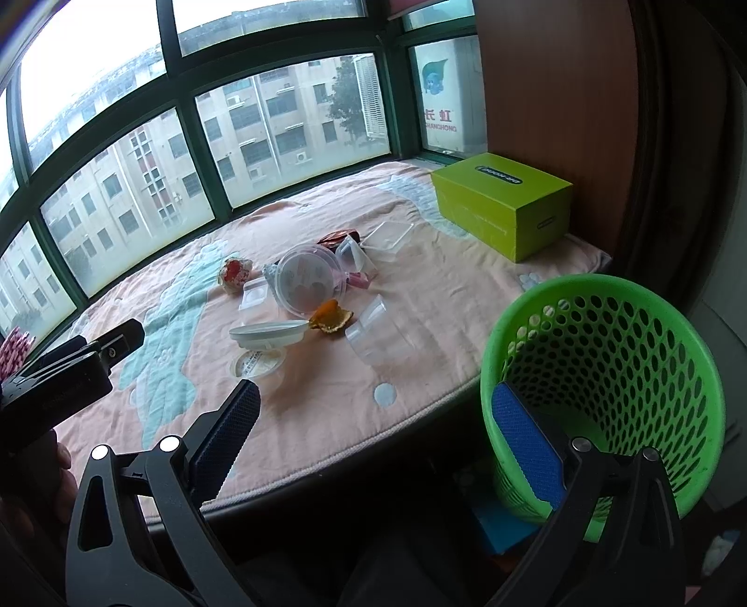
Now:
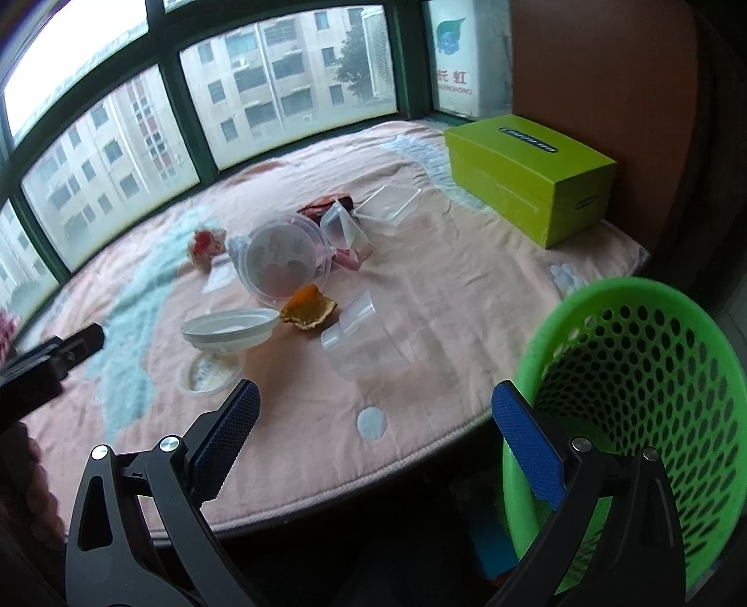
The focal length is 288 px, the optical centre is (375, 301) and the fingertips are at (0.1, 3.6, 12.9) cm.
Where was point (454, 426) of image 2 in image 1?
[447, 391]
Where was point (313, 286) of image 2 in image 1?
[333, 300]
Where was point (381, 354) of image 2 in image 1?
[388, 347]
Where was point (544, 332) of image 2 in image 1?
[506, 315]
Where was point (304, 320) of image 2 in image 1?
[328, 325]
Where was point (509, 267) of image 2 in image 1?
[485, 280]
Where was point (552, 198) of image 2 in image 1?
[515, 222]
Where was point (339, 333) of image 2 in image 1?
[360, 327]
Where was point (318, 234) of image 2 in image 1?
[335, 261]
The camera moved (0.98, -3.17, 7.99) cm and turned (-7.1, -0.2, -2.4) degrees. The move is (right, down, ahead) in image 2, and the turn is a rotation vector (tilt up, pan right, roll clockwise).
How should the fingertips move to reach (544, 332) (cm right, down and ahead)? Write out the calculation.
Match in image 1: (506, 315)
Lens distortion: significant, but it mostly cancels in the depth
Corrected for the turn = (506, 315) rotated by (7.1, 0.2, 2.4) degrees = (507, 285)
Shift in y = 285 - 332 = -47 px
Pixels from centre = 285 - 301 = -16 px
Depth = (focal length · move down - pixels from centre · move ahead) / shift = (288 · (-3.17) - (-16) · 7.99) / (-47) = (-912.96 - (-127.84)) / (-47) = -785.12 / (-47) = 16.7 cm
Right of the camera ≈ 11.2 cm
Down from the camera ≈ 2.0 cm
Offset = (right, down, depth) - fingertips = (11.2, 2.0, 16.7) - (0.1, 3.6, 12.9) = (11.1, -1.6, 3.8) cm
Is that point where the fingertips would close? no
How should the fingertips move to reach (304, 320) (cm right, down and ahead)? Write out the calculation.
Match in image 1: (328, 325)
Lens distortion: small
Corrected for the turn = (328, 325) rotated by (7.1, 0.2, 2.4) degrees = (329, 287)
Shift in y = 287 - 320 = -33 px
Pixels from centre = 287 - 301 = -14 px
Depth = (focal length · move down - pixels from centre · move ahead) / shift = (288 · (-3.17) - (-14) · 7.99) / (-33) = (-912.96 - (-111.86)) / (-33) = -801.1 / (-33) = 24.3 cm
Right of the camera = (x - centre x) · depth / focal length = (304 - 375) · 24.3 / 288 = -6.0 cm
Down from the camera = (y - centre y) · depth / focal length = (320 - 301) · 24.3 / 288 = 1.6 cm
Offset = (right, down, depth) - fingertips = (-6.0, 1.6, 24.3) - (0.1, 3.6, 12.9) = (-6.1, -2.0, 11.4) cm
Is that point where the fingertips would close? no
